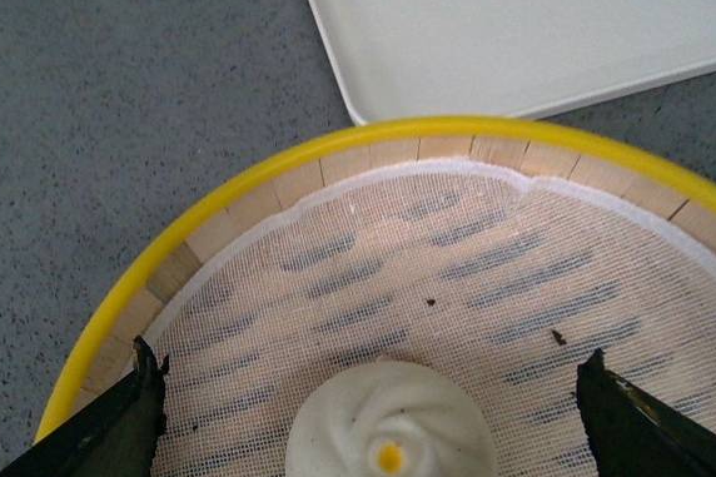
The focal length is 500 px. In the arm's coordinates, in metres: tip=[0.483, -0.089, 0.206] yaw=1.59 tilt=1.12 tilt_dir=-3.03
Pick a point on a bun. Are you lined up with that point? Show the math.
Bun: pixel (392, 471)
Where the gripper would land if lowered straight down: (378, 412)
Offset right in the picture ≈ 0.003 m
Offset up in the picture ≈ -0.015 m
Picture right, in the arm's axes = (cos(yaw), sin(yaw)) = (cos(1.59), sin(1.59)) = (-0.019, 1.000)
Picture up, in the arm's axes = (-sin(yaw), cos(yaw)) = (-1.000, -0.019)
Move = offset right × picture right + offset up × picture up = 0.003 × (-0.019, 1.000) + (-0.015) × (-1.000, -0.019) = (0.015, 0.003) m
Goal = tip + move = (0.483, -0.089) + (0.015, 0.003) = (0.498, -0.086) m
Length of the move = √(0.015² + 0.003²) = 0.015 m
Lined up (within 0.02 m)? 0.015 < 0.02, so yes
